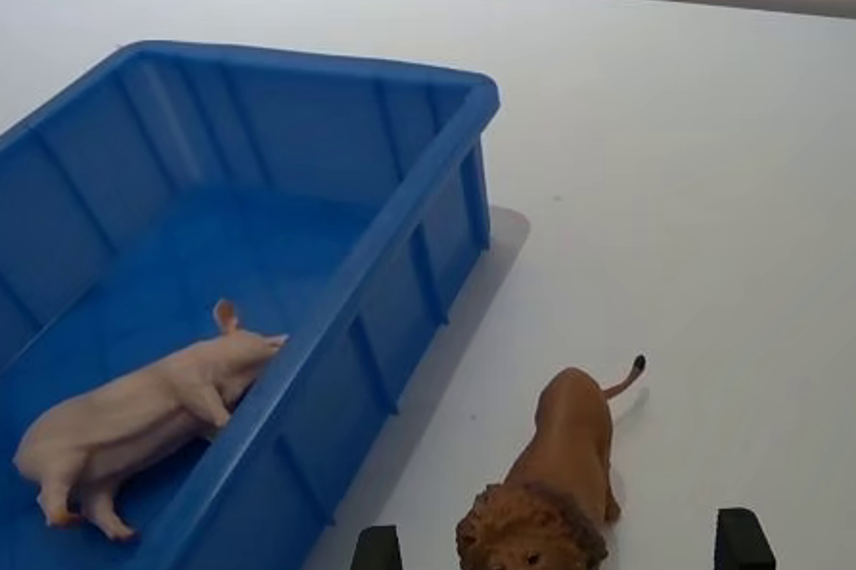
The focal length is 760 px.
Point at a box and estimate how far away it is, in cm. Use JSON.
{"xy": [387, 299], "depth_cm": 24.9}
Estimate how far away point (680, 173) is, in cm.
36.0
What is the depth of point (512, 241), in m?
0.334
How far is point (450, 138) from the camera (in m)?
0.265
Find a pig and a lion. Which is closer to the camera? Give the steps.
Pig: at (133, 423), depth ~ 24.2 cm
Lion: at (548, 504), depth ~ 17.0 cm
Compare the depths: 17.0 < 24.2
Closer to the camera: lion
